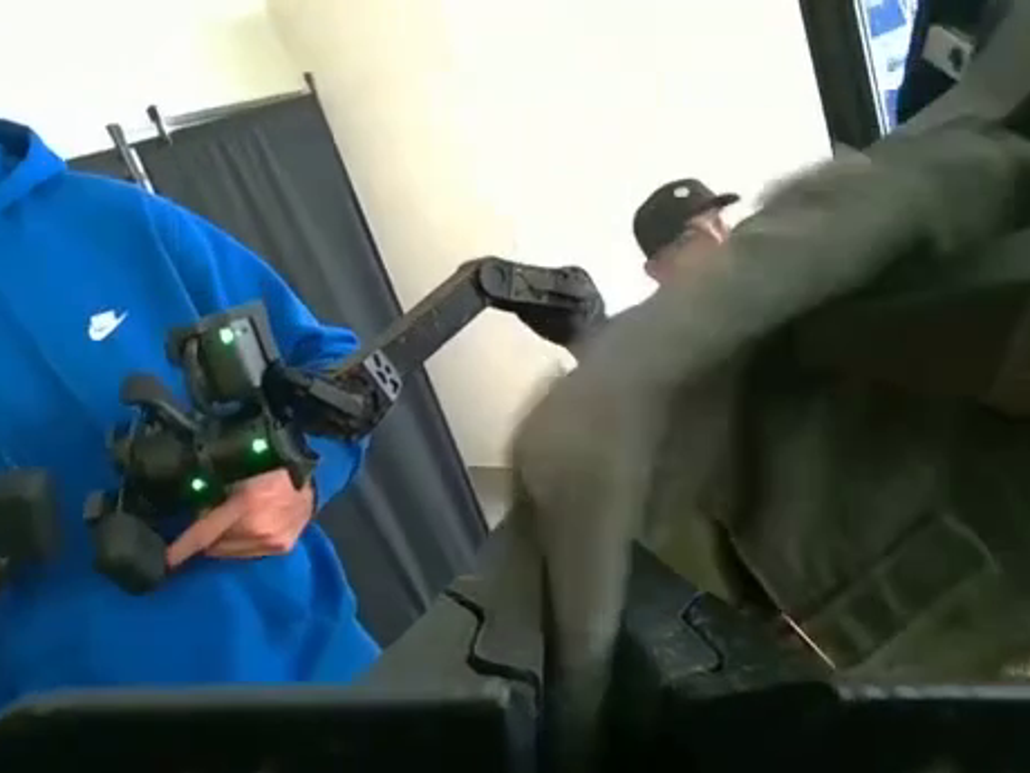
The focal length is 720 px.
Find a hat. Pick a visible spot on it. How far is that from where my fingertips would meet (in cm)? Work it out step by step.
Where the fingertips would meet: pixel (559, 526), depth ≈ 10.9 cm
Hat: pixel (684, 198), depth ≈ 140.9 cm
Ahead = object depth − fingertip depth = 140.9 − 10.9 = 130.0 cm
Right of the fingertips ≈ 37.0 cm
Down from the fingertips ≈ -41.8 cm
Straight-line distance = √(ahead² + right² + down²) = √(130.0² + 37.0² + (-41.8)²) = 141.5 cm
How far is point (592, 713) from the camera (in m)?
0.07
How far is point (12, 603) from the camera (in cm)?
63.7
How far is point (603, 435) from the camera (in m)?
0.09
